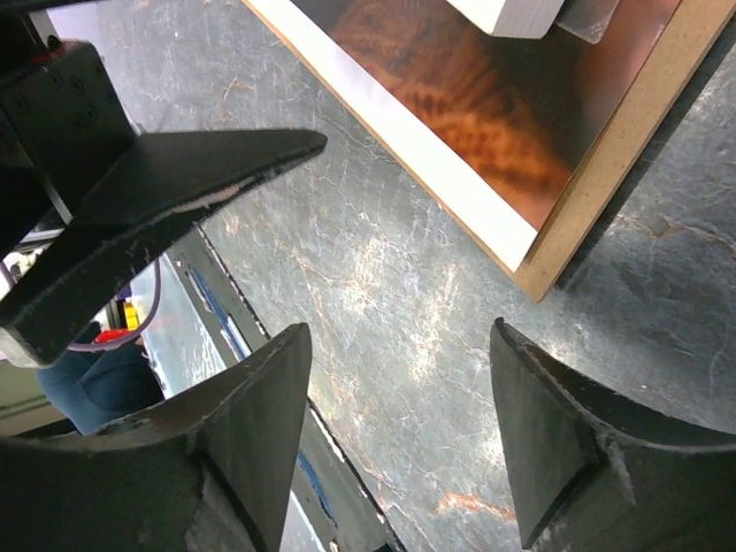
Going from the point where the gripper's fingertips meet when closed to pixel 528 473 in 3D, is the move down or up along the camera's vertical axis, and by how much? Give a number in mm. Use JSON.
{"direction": "down", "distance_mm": 24}

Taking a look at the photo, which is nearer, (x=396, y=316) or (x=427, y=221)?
(x=427, y=221)

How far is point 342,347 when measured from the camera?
28.3 centimetres

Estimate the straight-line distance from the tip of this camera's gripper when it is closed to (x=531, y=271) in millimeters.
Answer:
44

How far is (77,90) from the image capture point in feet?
0.580

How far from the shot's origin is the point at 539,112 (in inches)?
5.19

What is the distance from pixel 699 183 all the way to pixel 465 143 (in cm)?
7.0

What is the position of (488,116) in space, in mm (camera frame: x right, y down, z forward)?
(36, -48, 147)

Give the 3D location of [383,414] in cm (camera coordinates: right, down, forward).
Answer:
(0.9, 7.3, 26.0)

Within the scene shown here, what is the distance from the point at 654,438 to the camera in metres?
0.063

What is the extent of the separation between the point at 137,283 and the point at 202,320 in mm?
447

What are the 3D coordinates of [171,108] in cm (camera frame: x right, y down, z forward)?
(-17.9, -15.4, 47.0)

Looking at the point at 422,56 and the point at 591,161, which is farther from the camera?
the point at 422,56

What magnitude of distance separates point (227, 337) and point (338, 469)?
201mm

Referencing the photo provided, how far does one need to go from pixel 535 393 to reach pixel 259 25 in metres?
0.262

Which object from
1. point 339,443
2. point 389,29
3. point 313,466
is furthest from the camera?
point 313,466

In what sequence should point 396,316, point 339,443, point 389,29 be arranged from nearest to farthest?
1. point 389,29
2. point 396,316
3. point 339,443

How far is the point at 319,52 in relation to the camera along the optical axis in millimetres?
219

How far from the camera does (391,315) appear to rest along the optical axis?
230mm

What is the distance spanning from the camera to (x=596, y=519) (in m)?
0.066

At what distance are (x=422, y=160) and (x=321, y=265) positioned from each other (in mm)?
120

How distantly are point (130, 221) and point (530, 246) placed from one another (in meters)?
0.126

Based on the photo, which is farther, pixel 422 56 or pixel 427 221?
pixel 427 221

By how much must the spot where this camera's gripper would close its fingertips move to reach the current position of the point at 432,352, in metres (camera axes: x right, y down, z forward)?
(0.018, 0.015, 0.060)

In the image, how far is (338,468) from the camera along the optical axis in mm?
328

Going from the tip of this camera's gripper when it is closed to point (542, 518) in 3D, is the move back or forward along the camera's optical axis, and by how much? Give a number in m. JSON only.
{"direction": "back", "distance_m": 0.058}

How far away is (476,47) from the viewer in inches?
5.72
